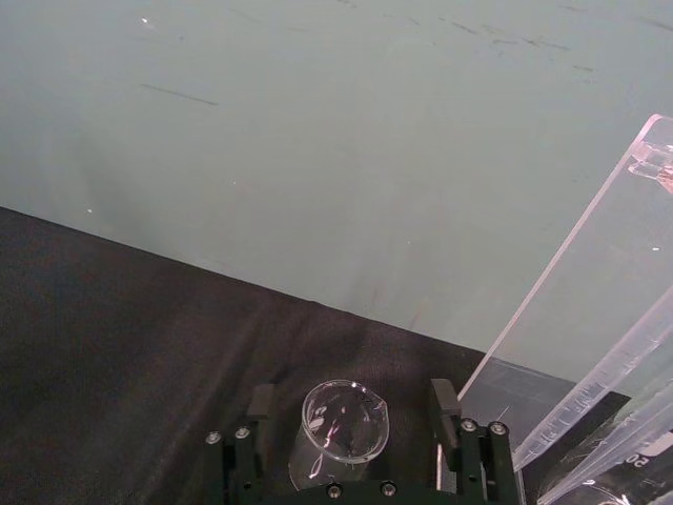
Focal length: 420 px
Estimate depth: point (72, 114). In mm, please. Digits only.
668
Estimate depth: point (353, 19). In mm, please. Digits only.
509
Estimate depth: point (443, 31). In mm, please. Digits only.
495
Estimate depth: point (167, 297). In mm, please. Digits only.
273
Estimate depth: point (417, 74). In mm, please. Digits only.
531
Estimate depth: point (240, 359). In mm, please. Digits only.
250
